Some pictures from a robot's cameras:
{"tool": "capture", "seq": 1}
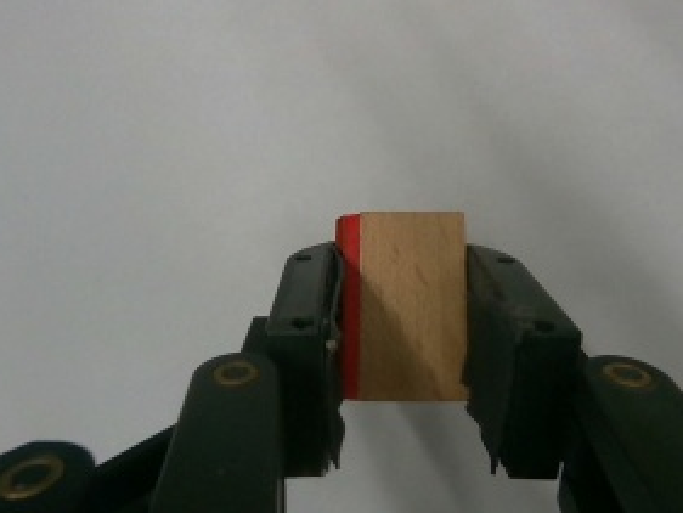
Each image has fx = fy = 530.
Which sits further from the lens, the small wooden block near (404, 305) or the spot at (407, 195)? spot at (407, 195)
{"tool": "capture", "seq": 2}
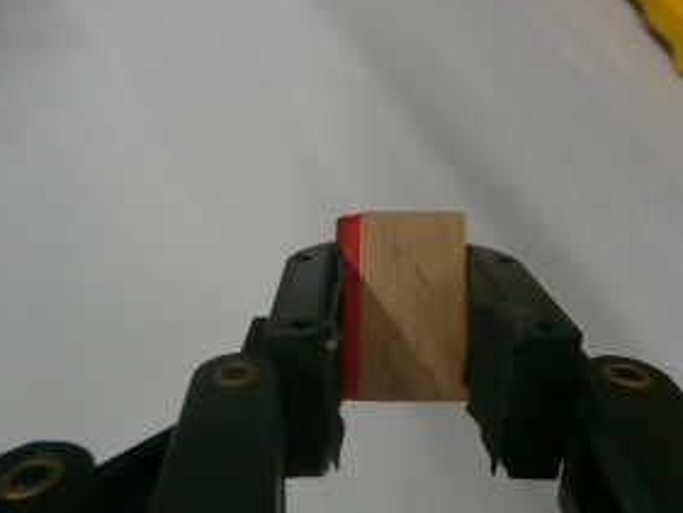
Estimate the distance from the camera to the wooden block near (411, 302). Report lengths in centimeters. 9.4
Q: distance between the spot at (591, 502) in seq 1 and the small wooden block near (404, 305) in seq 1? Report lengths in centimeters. 4.1
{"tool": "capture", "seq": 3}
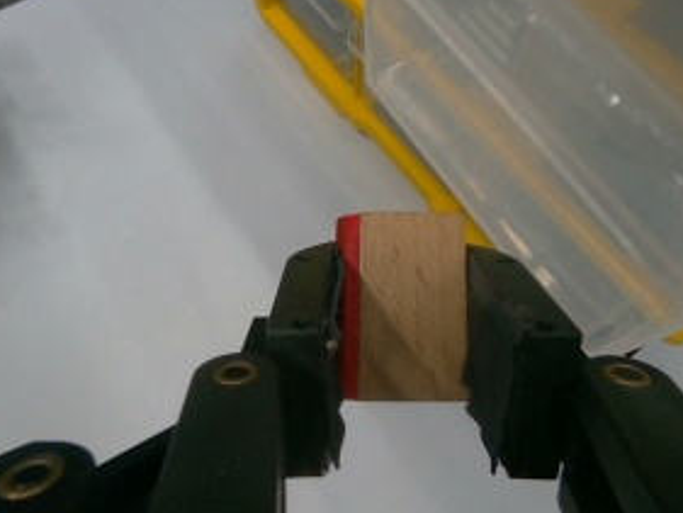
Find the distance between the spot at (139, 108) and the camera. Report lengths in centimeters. 43.6
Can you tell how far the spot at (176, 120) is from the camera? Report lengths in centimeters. 43.0
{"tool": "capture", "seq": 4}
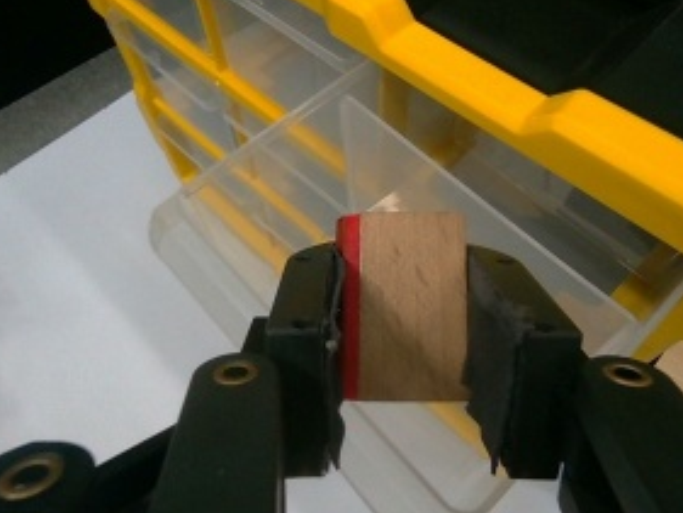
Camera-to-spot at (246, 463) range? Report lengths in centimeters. 5.5
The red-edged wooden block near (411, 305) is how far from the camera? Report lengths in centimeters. 9.4
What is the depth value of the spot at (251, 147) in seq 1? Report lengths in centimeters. 16.2
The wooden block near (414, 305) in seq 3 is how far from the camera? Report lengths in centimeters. 9.4
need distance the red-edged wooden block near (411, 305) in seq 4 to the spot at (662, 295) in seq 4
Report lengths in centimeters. 9.2
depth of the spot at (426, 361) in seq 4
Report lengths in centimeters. 9.1
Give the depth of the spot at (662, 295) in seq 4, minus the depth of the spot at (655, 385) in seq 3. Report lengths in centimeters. 7.6
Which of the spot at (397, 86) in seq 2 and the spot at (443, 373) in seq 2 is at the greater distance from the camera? spot at (397, 86) in seq 2
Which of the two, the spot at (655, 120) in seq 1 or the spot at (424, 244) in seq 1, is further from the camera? spot at (655, 120) in seq 1
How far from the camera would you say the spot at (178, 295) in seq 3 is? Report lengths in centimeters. 37.4
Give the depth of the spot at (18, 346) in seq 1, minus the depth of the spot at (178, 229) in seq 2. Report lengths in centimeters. -8.3
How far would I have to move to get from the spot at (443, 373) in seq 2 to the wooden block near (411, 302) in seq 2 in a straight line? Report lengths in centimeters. 1.3
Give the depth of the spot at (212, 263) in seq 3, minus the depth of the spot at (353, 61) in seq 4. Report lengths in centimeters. 19.6
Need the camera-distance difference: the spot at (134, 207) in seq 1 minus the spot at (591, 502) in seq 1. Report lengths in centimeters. 9.5
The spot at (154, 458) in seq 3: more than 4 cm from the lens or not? yes
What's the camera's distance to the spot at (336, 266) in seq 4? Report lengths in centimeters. 9.6
